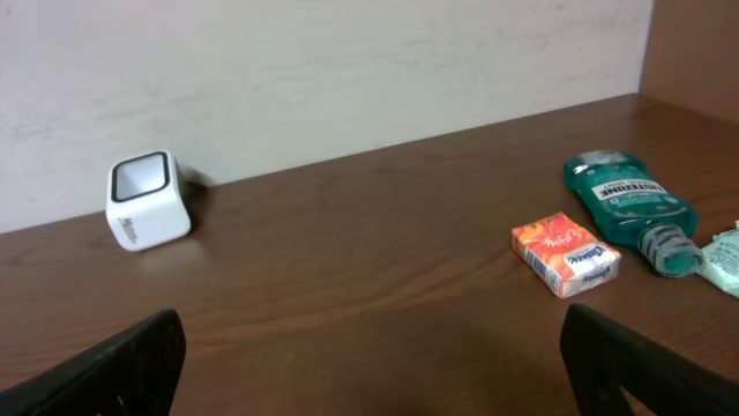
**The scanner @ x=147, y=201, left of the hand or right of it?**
Left.

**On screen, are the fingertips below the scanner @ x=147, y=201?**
Yes.

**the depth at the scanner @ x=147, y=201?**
44.1 centimetres.

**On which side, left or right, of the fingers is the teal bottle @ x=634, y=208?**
Right.

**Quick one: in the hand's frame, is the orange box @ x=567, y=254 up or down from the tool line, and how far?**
Down: 9.0 centimetres.

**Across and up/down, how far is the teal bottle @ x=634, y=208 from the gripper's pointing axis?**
Right: 23.3 centimetres, down: 6.5 centimetres.

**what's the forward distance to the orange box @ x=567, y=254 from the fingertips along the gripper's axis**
18.8 centimetres.

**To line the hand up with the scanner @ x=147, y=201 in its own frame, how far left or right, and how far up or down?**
Left: 26.2 centimetres, down: 10.7 centimetres.

